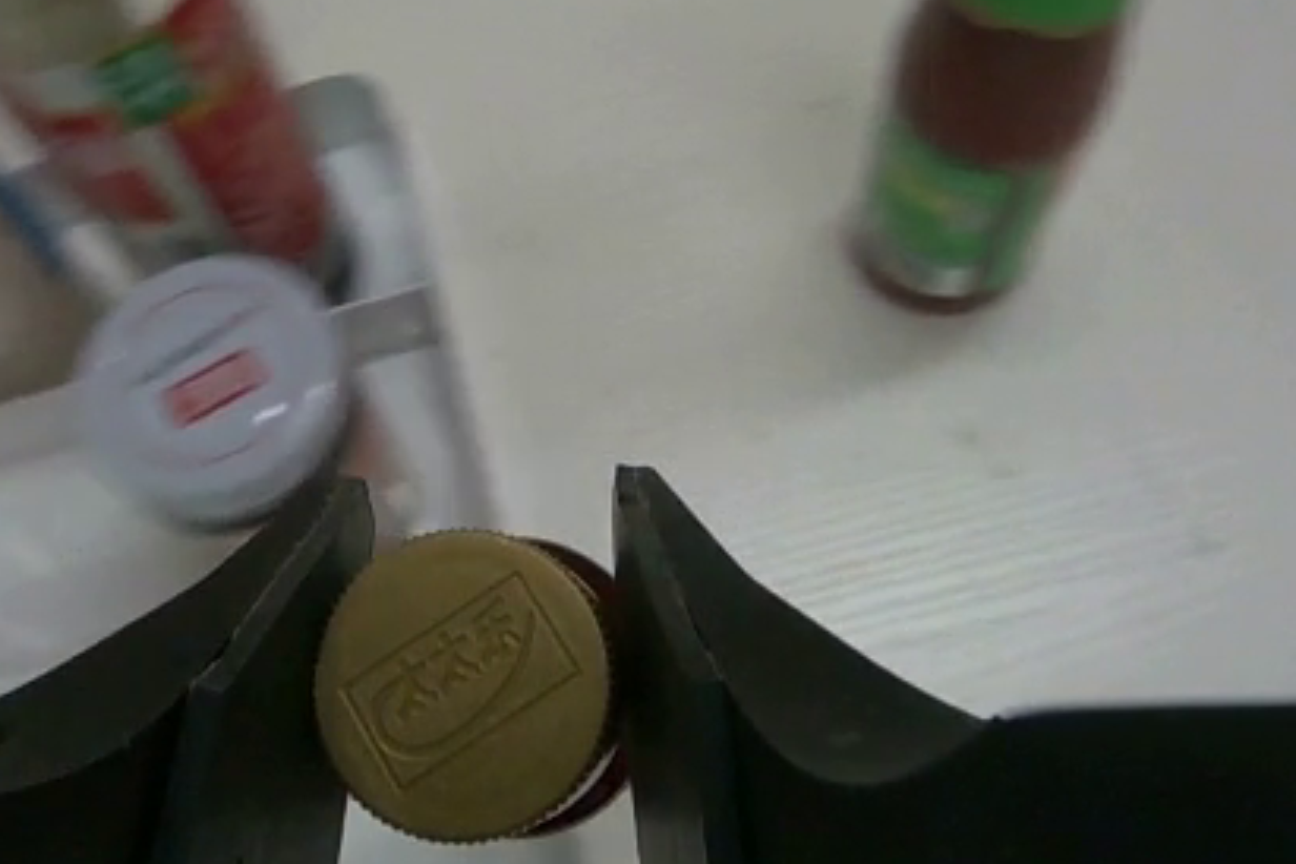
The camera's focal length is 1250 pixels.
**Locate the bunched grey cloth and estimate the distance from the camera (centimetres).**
no bunched grey cloth in this image

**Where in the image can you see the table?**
(777,361)

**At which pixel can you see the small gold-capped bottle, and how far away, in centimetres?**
(468,682), 10 centimetres

